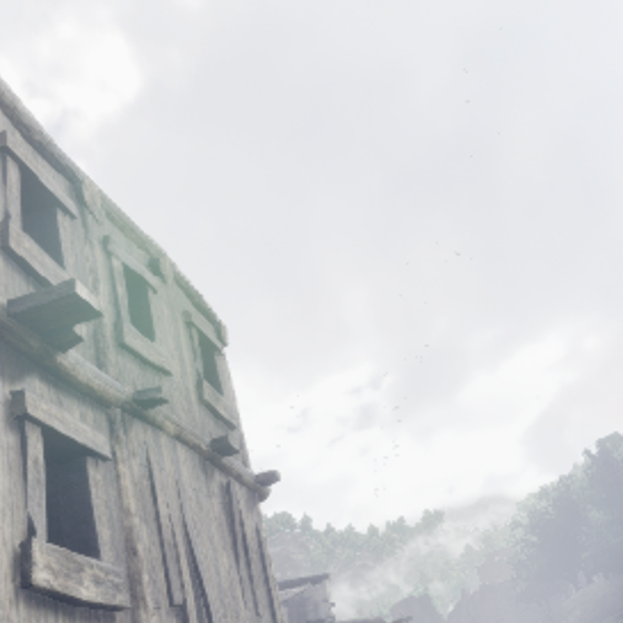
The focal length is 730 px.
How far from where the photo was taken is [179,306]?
11.3 metres

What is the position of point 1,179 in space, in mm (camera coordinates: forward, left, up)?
(7274, 2783, 1319)

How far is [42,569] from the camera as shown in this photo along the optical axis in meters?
5.72

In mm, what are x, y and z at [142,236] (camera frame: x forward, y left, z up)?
(10533, 2198, 1149)

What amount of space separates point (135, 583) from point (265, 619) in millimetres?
3981

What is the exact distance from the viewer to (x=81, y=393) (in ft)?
24.4

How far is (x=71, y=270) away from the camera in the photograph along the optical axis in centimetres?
803

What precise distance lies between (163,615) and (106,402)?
1.95 meters

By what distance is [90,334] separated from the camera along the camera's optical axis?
26.5 feet

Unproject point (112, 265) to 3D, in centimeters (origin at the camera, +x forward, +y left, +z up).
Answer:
(920, 223, 65)

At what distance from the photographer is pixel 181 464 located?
362 inches

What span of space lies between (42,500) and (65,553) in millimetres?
409

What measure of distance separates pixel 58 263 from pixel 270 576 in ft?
18.5

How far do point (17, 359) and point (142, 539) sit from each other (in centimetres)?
213

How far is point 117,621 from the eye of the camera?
672 centimetres

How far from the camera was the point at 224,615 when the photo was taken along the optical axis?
9063mm

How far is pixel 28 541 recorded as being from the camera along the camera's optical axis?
5.71 metres
